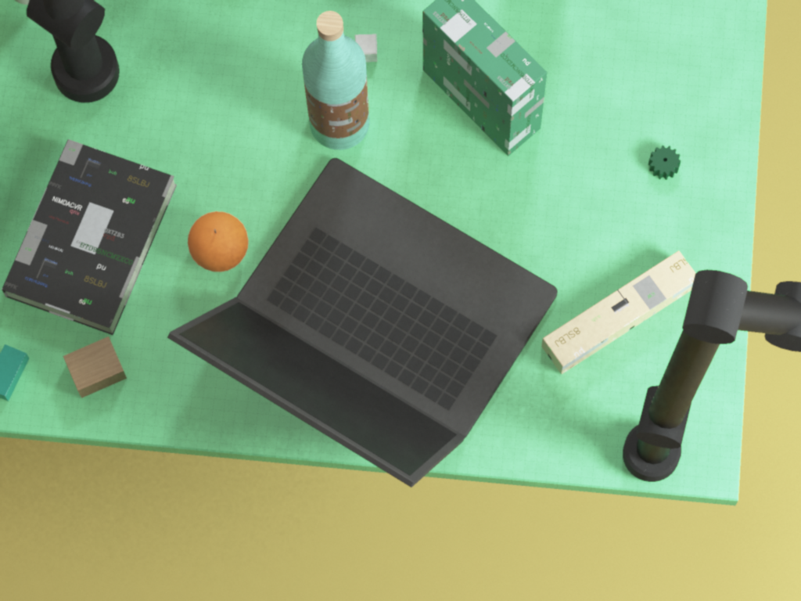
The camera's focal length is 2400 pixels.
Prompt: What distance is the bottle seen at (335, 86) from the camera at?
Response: 2.83 m

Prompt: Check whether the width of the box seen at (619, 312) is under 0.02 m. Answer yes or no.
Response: No

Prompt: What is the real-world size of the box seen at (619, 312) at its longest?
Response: 0.21 m

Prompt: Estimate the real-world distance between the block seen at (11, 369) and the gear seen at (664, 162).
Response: 0.84 m

